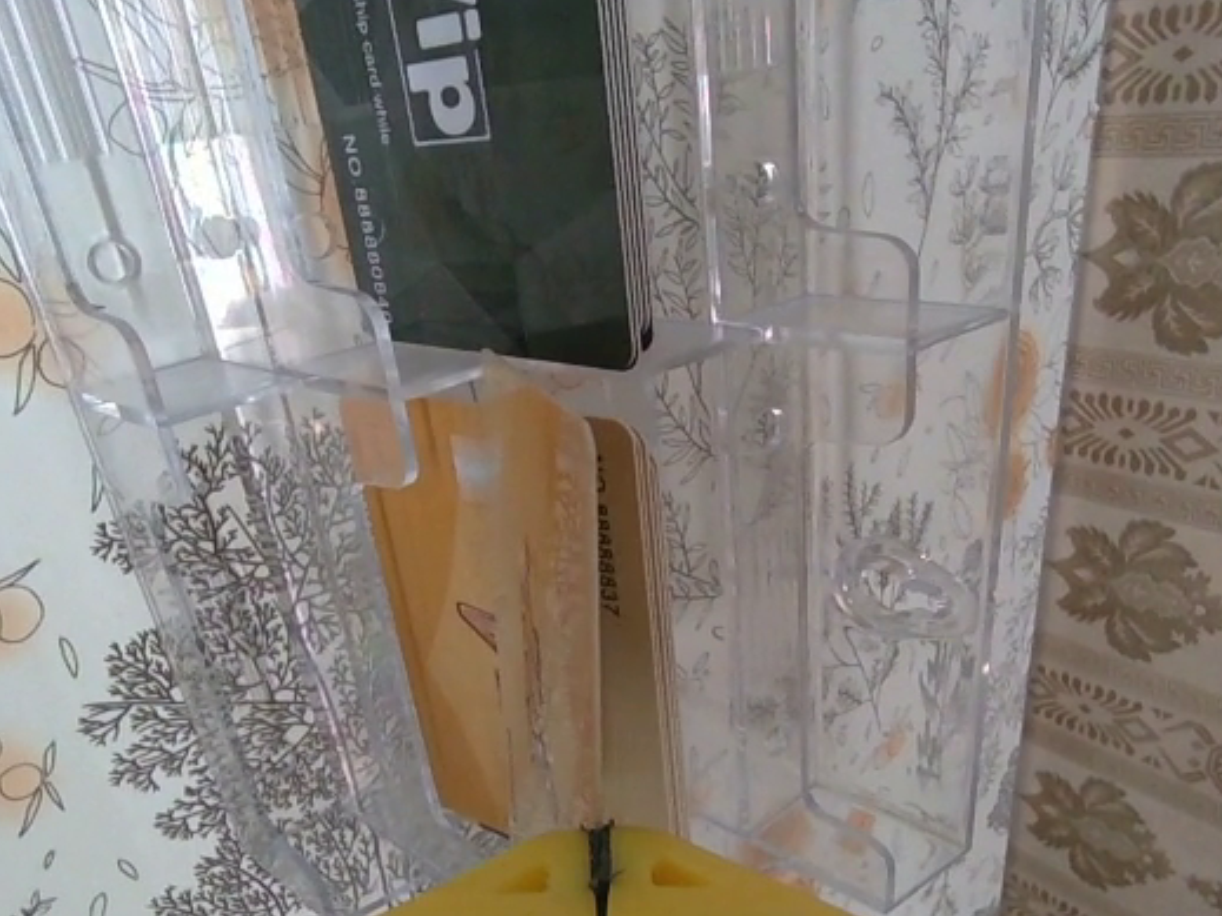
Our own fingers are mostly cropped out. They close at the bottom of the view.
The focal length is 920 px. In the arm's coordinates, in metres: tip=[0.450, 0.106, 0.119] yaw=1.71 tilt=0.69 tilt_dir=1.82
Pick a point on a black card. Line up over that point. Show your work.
Black card: pixel (472, 107)
Going straight down, the gripper lands at: (229, 573)
Offset right in the picture: about 0.019 m
Offset up in the picture: about 0.074 m
Picture right, in the arm's axes = (cos(yaw), sin(yaw)) = (cos(1.71), sin(1.71)) = (-0.139, 0.990)
Picture up, in the arm's axes = (-sin(yaw), cos(yaw)) = (-0.990, -0.139)
Move = offset right * picture right + offset up * picture up = 0.019 * (-0.139, 0.990) + 0.074 * (-0.990, -0.139) = (-0.076, 0.009) m
Goal = tip + move = (0.450, 0.106) + (-0.076, 0.009) = (0.374, 0.115) m
Length of the move = sqrt((-0.076)^2 + 0.009^2) = 0.077 m
Lined up before the move (within 0.02 m)? 0.077 >= 0.02, so no
